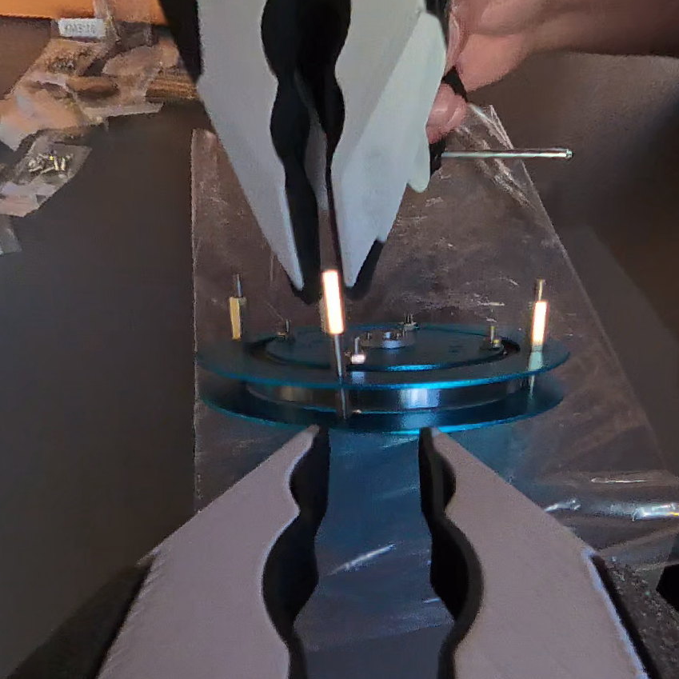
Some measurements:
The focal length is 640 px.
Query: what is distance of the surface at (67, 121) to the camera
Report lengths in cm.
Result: 42.7 centimetres
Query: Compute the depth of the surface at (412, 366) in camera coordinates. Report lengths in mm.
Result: 166 millimetres
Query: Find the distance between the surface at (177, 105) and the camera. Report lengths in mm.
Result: 438 millimetres
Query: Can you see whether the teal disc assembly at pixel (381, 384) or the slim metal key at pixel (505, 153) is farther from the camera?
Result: the slim metal key
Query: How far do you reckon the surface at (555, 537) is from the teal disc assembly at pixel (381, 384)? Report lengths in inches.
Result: 2.8 inches
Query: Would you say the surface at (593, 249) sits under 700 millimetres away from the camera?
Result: yes
